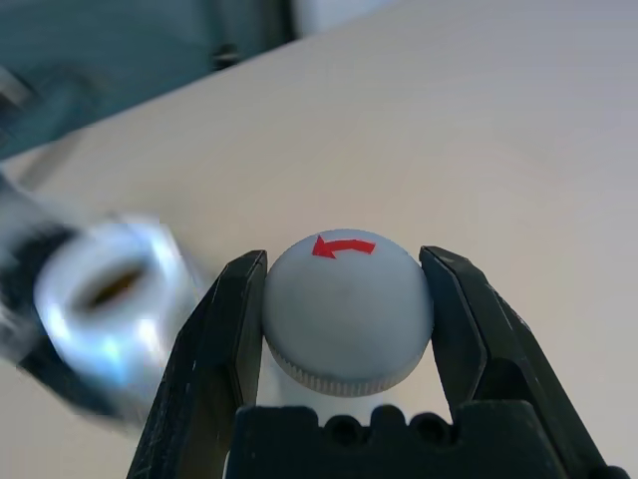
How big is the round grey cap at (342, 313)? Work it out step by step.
Physical size ≈ 4.8 cm
Edge pixels: (263, 313), (433, 313)
Apparent size = 433 - 263 = 170 px
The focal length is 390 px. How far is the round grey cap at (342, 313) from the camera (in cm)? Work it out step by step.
Distance from the camera = focal length × physical size / apparent size = 390 × 4.8 / 170 = 11.0 cm
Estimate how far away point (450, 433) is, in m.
0.062
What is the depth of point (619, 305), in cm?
30.8
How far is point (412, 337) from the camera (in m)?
0.105
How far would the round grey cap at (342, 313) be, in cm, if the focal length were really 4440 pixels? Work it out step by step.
Distance from the camera = focal length × physical size / apparent size = 4440 × 4.8 / 170 = 125.4 cm
